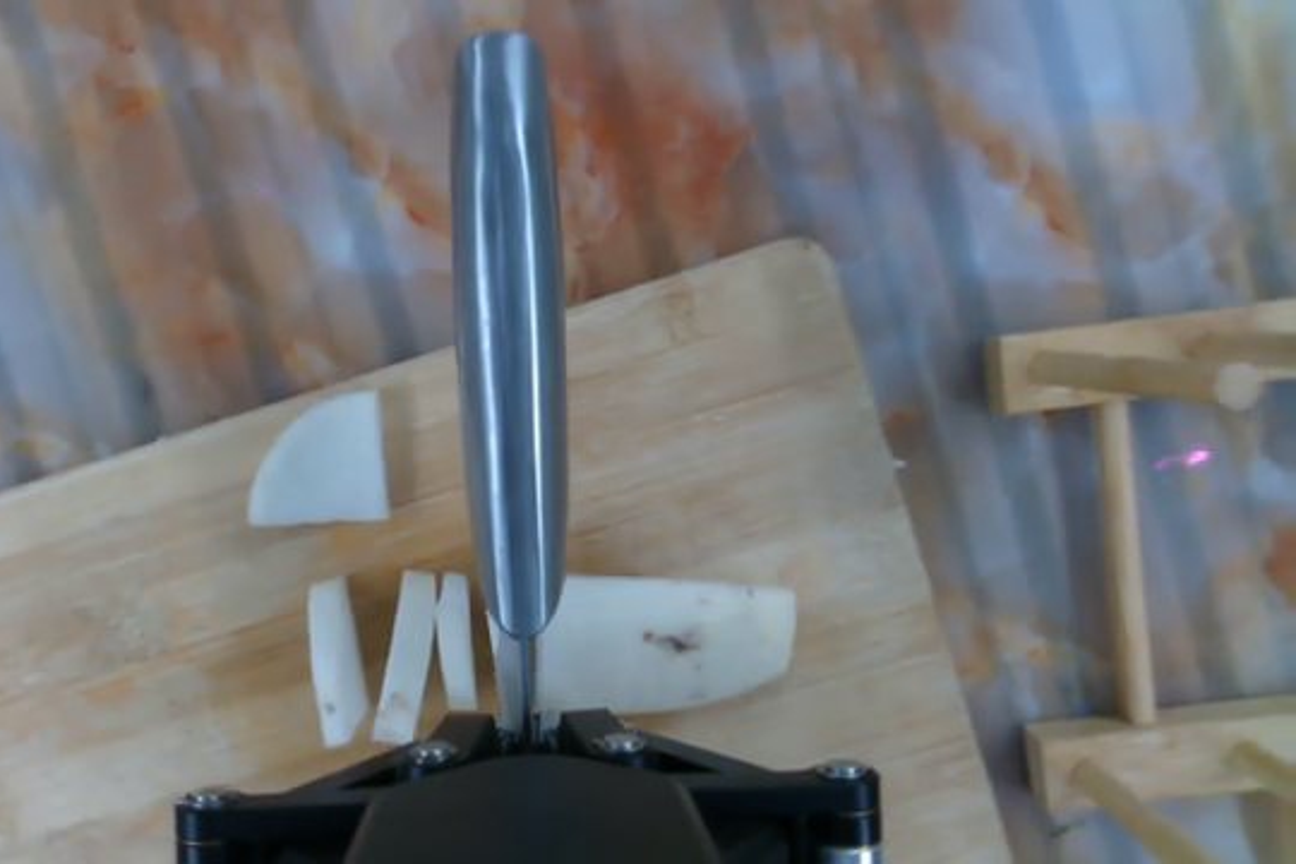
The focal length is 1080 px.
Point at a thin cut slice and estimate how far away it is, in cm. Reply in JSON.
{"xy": [332, 625], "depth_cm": 29.1}
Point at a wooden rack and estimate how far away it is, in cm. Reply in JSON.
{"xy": [1213, 752], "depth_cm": 30.3}
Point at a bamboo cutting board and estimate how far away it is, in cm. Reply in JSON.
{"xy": [34, 661], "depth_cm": 31.8}
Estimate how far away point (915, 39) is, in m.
0.305
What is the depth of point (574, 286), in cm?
31.7
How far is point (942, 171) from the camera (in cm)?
30.7
